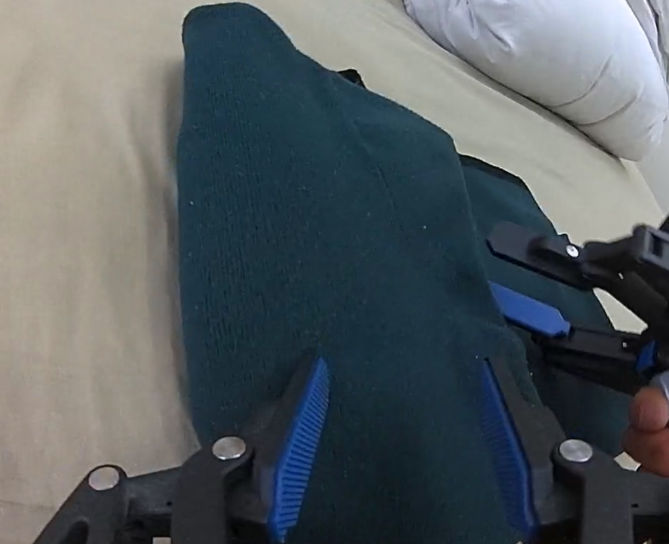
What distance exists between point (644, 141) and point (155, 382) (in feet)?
2.870

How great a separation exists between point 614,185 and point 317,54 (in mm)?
579

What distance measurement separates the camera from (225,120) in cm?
16.9

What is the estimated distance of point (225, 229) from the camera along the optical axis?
14.8 cm

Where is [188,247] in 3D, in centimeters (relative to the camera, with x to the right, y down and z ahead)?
(-4.9, -0.8, 14.3)

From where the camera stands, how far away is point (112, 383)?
13.0 centimetres

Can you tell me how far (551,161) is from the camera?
0.472 m

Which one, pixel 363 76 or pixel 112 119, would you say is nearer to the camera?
pixel 112 119

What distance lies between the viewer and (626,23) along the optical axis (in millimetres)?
448

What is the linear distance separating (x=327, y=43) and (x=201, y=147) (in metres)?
0.212

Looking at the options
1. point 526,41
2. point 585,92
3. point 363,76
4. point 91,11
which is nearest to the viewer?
point 91,11

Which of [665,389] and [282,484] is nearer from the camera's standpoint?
[282,484]

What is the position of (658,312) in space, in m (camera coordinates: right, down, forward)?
(0.155, 0.022, 0.171)

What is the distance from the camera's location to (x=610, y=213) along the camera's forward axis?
0.525 meters

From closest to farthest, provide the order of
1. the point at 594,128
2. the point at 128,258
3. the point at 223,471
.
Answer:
the point at 223,471 < the point at 128,258 < the point at 594,128

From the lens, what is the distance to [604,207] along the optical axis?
1.714 ft

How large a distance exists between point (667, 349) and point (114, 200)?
26.8 centimetres

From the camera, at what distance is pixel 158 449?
128 mm

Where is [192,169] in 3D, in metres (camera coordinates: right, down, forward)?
(-0.054, -0.037, 0.158)

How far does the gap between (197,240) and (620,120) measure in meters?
0.726

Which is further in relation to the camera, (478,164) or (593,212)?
(593,212)

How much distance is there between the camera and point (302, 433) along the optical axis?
90mm

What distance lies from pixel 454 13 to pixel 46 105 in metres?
0.474
